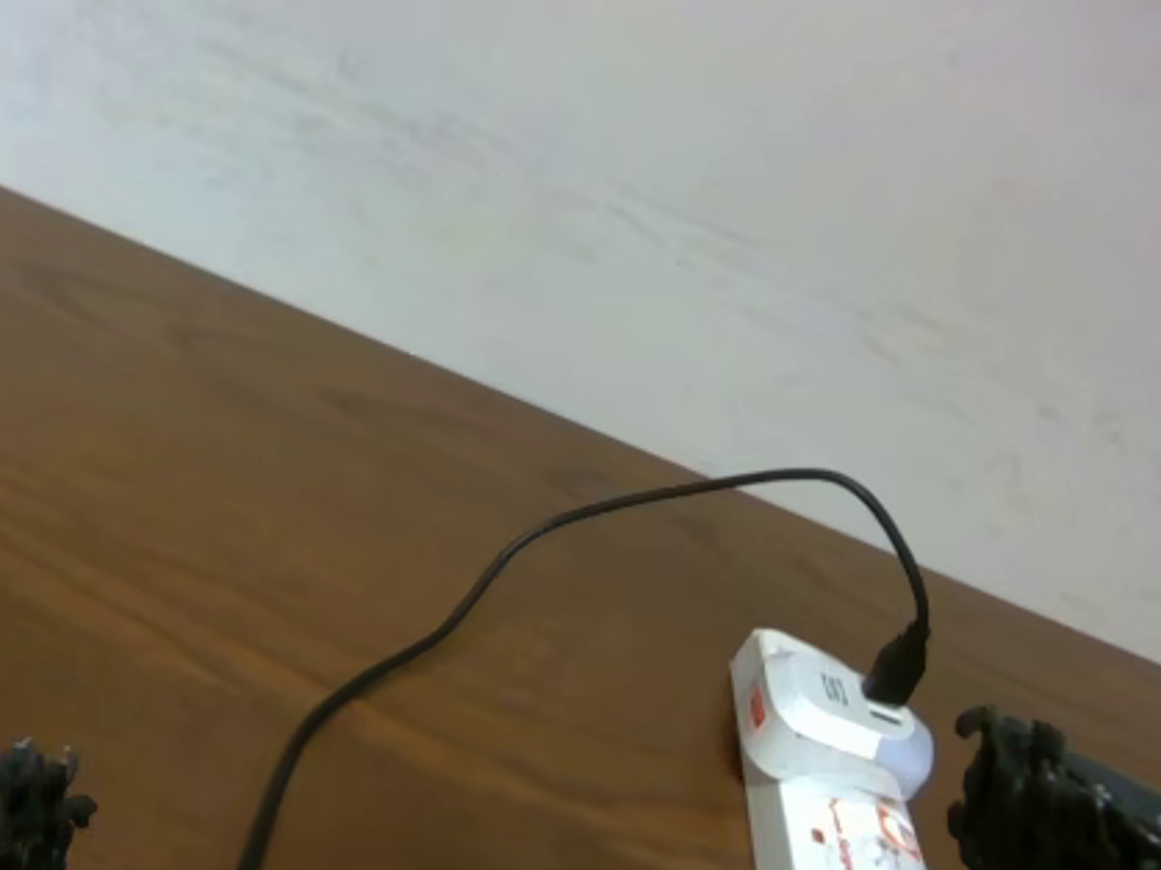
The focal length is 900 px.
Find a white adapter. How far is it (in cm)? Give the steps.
Pixel: (840, 749)
Edge pixels: (753, 827), (904, 807)
Size in pixels = sqrt((904 - 753)**2 + (827 - 807)**2) = 152 px
True size ~ 5.8 cm
Depth = focal length * true size / size in pixels = 900 * 5.8 / 152 = 34.3 cm
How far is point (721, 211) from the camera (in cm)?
54.4
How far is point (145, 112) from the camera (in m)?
0.569
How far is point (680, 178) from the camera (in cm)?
53.7
